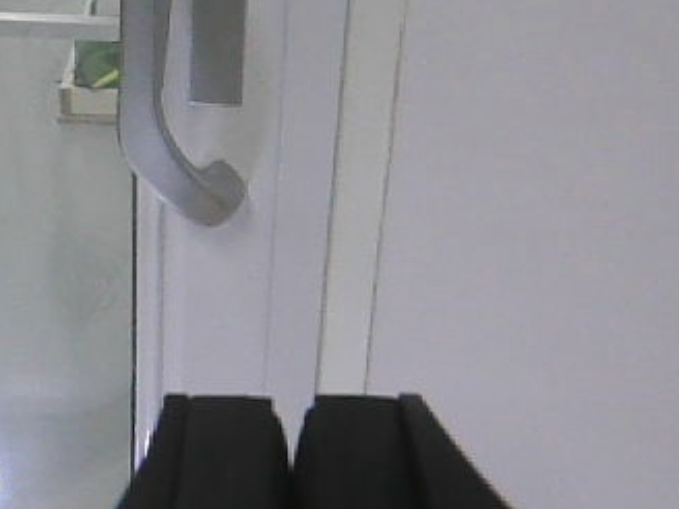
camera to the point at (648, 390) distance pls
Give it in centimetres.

The camera is 66.6 centimetres from the point at (648, 390).

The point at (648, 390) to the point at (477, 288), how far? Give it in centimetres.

Looks like 14.0 centimetres.

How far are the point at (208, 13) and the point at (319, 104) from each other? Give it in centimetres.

It's about 7.6 centimetres.

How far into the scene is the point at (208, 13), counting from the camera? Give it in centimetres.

It's roughly 50.6 centimetres from the lens.

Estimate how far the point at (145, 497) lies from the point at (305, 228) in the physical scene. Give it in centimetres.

47.9 centimetres or so.

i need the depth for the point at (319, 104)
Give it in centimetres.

Around 53.9 centimetres.

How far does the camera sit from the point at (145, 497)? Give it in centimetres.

Approximately 9.4 centimetres.

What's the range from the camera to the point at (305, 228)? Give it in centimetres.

Approximately 57.2 centimetres.

